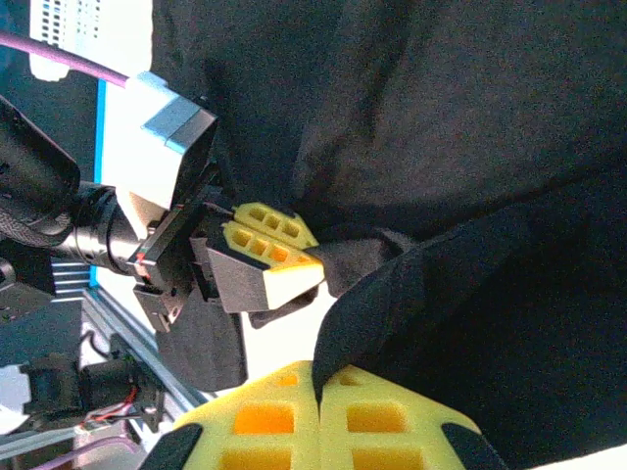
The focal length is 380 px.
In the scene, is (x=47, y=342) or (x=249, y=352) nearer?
(x=249, y=352)

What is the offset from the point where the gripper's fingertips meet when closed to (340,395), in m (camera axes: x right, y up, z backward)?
(0.003, 0.005, 0.021)

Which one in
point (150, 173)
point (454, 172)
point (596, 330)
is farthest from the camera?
point (454, 172)

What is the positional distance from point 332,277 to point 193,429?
0.17 meters

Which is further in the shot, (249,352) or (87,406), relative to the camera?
(87,406)

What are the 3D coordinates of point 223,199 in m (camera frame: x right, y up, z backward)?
(-0.056, 0.025, -0.237)

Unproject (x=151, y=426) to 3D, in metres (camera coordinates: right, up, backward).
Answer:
(-0.221, -0.254, -0.514)

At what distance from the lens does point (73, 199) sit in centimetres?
23.4

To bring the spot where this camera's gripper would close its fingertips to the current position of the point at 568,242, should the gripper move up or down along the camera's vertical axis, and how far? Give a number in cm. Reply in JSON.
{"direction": "up", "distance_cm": 3.3}

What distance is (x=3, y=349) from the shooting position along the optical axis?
0.70 m

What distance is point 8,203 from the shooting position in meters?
0.20

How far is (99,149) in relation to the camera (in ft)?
2.35

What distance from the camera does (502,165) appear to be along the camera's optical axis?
0.623 feet

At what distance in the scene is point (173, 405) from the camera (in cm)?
47.9

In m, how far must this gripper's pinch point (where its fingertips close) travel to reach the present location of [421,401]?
0.03

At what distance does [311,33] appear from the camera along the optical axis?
29.1cm

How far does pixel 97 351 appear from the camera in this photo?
0.70 metres

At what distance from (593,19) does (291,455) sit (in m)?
0.21

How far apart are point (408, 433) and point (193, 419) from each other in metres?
0.04

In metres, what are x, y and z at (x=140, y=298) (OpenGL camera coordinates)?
(-0.098, -0.033, -0.215)

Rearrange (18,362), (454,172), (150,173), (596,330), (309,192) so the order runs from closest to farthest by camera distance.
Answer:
(596,330) < (150,173) < (454,172) < (309,192) < (18,362)

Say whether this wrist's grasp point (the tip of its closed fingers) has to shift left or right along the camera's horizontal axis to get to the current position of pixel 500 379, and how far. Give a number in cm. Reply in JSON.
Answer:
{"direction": "right", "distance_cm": 8.5}

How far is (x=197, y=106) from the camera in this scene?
0.629 ft

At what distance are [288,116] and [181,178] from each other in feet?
0.45

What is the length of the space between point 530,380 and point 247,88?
31.1 cm

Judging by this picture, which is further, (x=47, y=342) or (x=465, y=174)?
(x=47, y=342)

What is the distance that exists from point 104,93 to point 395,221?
0.69 metres
